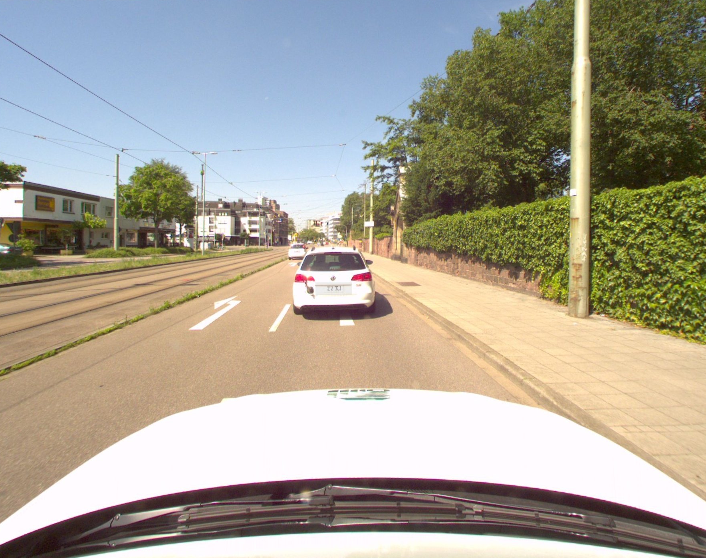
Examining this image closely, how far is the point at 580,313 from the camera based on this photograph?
7.35 meters

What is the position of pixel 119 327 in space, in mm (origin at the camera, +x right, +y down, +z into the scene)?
(-4302, 866, 7248)

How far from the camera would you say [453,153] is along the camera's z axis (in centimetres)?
1832

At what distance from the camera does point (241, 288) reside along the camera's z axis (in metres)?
13.4

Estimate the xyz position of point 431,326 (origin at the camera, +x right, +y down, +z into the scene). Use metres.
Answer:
(1.35, 0.80, 6.78)

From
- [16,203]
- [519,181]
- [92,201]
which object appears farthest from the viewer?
[92,201]

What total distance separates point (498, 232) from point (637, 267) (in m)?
4.82

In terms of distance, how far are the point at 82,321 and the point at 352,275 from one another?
17.4 feet

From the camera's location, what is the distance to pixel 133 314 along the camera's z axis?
8.26 metres

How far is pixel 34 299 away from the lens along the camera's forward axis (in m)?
10.3

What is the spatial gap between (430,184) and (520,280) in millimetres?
12829

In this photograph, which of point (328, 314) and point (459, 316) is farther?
point (328, 314)

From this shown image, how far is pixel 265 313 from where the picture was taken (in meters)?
8.66

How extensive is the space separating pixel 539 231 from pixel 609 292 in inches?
96.3

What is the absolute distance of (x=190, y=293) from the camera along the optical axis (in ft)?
39.4

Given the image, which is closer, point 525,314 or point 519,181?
point 525,314

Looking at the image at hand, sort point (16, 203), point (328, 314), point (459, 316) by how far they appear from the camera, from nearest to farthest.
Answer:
1. point (459, 316)
2. point (328, 314)
3. point (16, 203)

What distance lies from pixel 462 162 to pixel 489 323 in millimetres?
12675

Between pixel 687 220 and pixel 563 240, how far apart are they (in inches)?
109

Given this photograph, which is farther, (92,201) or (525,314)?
(92,201)

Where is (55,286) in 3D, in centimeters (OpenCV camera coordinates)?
(-1022, 21, 1340)

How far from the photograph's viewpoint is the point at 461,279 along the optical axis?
1427 cm

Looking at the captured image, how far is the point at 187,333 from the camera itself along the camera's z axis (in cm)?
660
